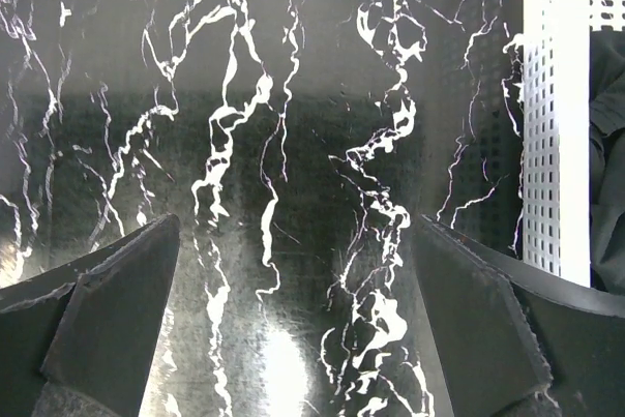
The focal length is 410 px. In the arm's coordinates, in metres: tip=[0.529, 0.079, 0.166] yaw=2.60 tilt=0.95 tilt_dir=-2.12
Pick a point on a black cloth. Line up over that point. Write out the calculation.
Black cloth: at (607, 43)
Where the gripper would land: (295, 215)
Gap right in the image ≈ 0.232 m
Gap up in the image ≈ 0.123 m
Image right, in the arm's axes = (cos(yaw), sin(yaw)) = (cos(2.60), sin(2.60)) = (-0.857, 0.516)
Image up, in the arm's axes = (-sin(yaw), cos(yaw)) = (-0.516, -0.857)
Move = gap right · image right + gap up · image up = 0.232 · (-0.857, 0.516) + 0.123 · (-0.516, -0.857) = (-0.262, 0.014) m
Goal = tip + move = (0.529, 0.079) + (-0.262, 0.014) = (0.267, 0.093) m
Distance to move = √((-0.262)² + 0.014²) = 0.262 m
Lined up already (within 0.02 m)? 0.262 ≥ 0.02, so no
